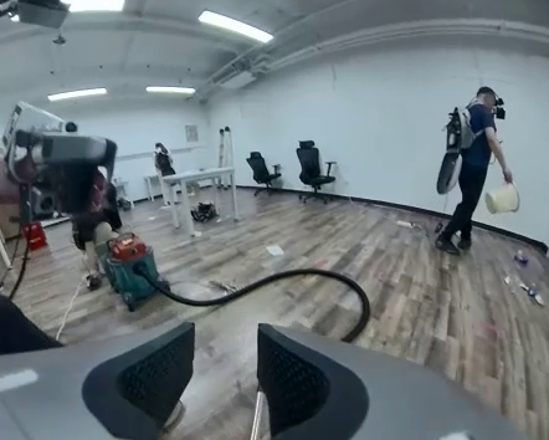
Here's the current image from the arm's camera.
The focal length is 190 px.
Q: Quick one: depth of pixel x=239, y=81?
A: roughly 3.983 m
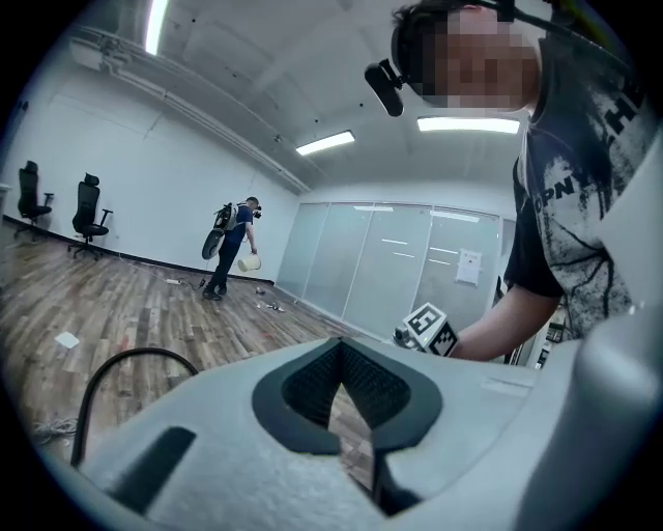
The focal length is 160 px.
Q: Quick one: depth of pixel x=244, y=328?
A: roughly 1.534 m
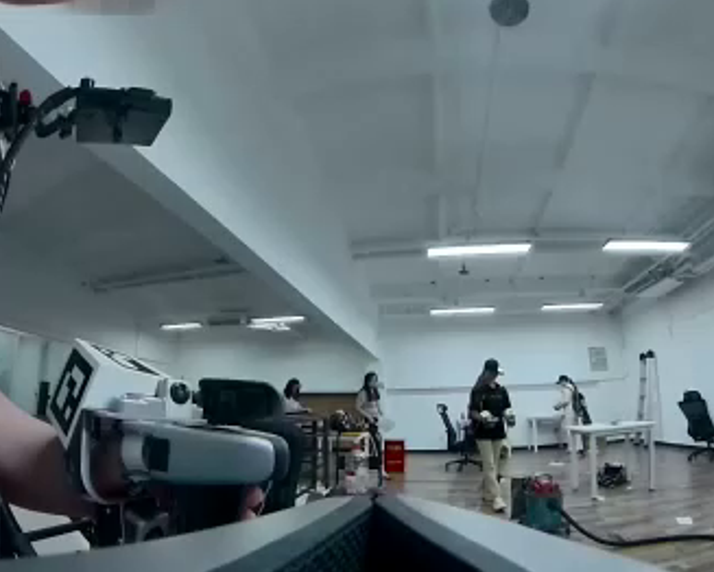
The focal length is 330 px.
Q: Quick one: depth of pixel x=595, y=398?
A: roughly 5.583 m
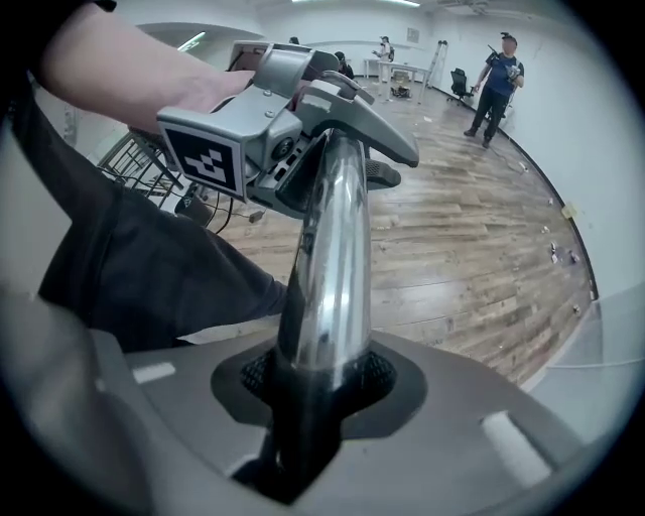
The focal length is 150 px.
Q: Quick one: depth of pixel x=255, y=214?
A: roughly 1.075 m
